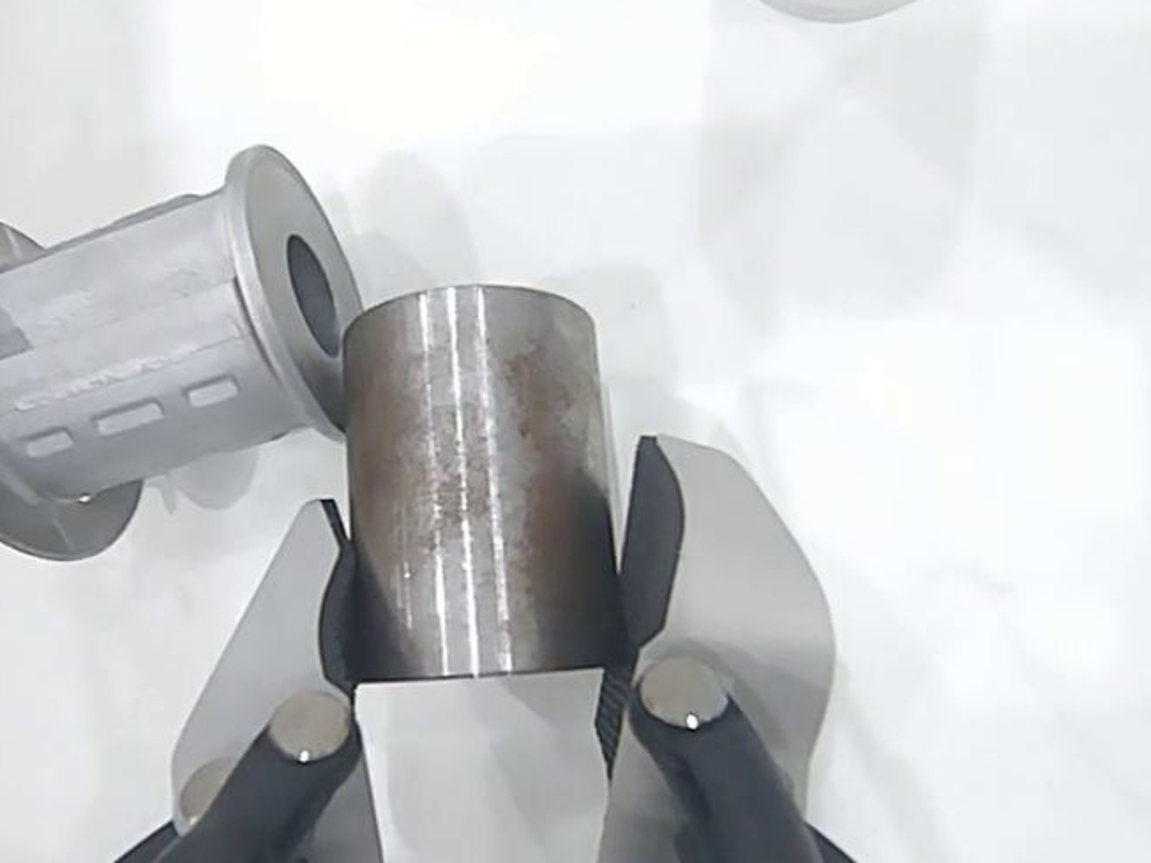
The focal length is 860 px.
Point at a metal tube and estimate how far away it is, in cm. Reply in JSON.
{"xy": [473, 459], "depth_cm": 10.7}
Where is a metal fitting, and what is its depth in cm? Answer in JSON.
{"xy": [103, 367], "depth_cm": 12.4}
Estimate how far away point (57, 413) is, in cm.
12.7
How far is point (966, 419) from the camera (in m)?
0.13
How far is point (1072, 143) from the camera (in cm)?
12.5
